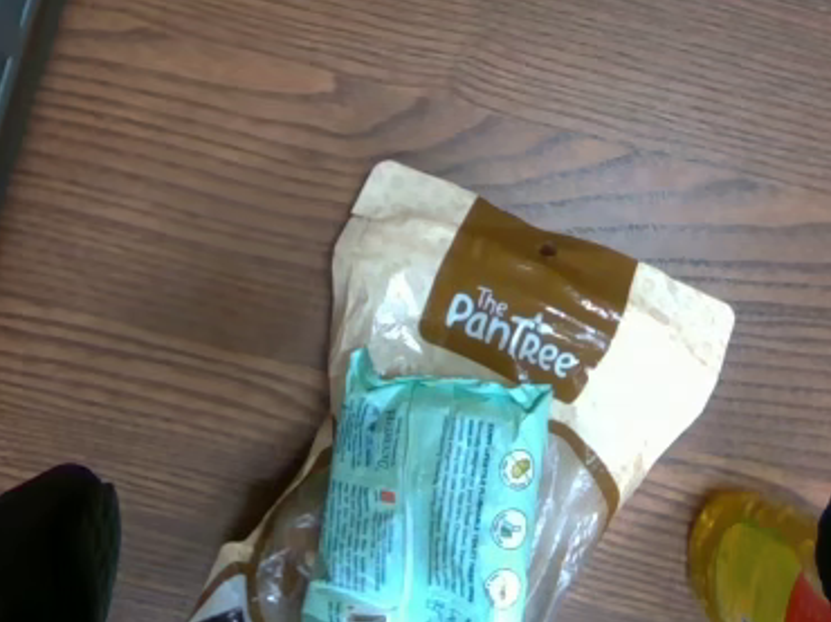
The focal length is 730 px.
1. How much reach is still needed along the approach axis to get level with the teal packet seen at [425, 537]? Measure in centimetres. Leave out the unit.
11
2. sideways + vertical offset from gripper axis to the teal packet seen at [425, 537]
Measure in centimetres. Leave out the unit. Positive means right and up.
(-1, -12)
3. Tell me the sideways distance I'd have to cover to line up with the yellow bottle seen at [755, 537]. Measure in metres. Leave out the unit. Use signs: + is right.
+0.11
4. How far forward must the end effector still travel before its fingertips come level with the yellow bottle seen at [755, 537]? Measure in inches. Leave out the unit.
5
